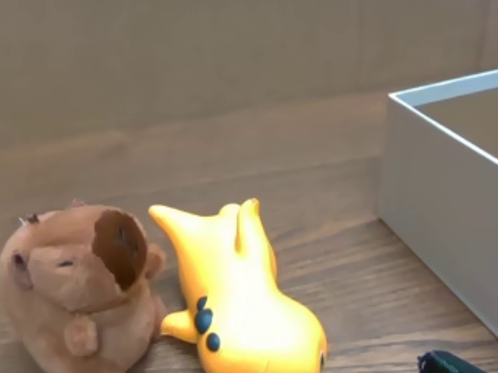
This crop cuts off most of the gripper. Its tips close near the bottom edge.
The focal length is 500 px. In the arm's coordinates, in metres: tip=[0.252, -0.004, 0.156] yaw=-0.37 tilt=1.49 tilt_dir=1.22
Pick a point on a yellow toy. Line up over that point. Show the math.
Yellow toy: pixel (252, 328)
Spot straight below the gripper: below the picture
Gap right in the picture ≈ 0.023 m
Gap up in the picture ≈ 0.107 m
Picture right, in the arm's axes = (cos(yaw), sin(yaw)) = (cos(-0.37), sin(-0.37)) = (0.932, -0.362)
Picture up, in the arm's axes = (-sin(yaw), cos(yaw)) = (0.362, 0.932)
Move = gap right * picture right + gap up * picture up = 0.023 * (0.932, -0.362) + 0.107 * (0.362, 0.932) = (0.060, 0.091) m
Target = tip + move = (0.252, -0.004) + (0.060, 0.091) = (0.312, 0.087) m
Distance to move = sqrt(0.060^2 + 0.091^2) = 0.109 m
Lined up already (within 0.02 m)? 0.109 >= 0.02, so no
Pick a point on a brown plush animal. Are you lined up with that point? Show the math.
Brown plush animal: pixel (81, 263)
Spot straight below the gripper: below the picture
Gap right in the picture ≈ -0.056 m
Gap up in the picture ≈ 0.127 m
Picture right, in the arm's axes = (cos(yaw), sin(yaw)) = (cos(-0.37), sin(-0.37)) = (0.932, -0.362)
Picture up, in the arm's axes = (-sin(yaw), cos(yaw)) = (0.362, 0.932)
Move = gap right * picture right + gap up * picture up = -0.056 * (0.932, -0.362) + 0.127 * (0.362, 0.932) = (-0.006, 0.139) m
Target = tip + move = (0.252, -0.004) + (-0.006, 0.139) = (0.246, 0.135) m
Distance to move = sqrt((-0.006)^2 + 0.139^2) = 0.139 m
Lined up (within 0.02 m)? 0.139 >= 0.02, so no
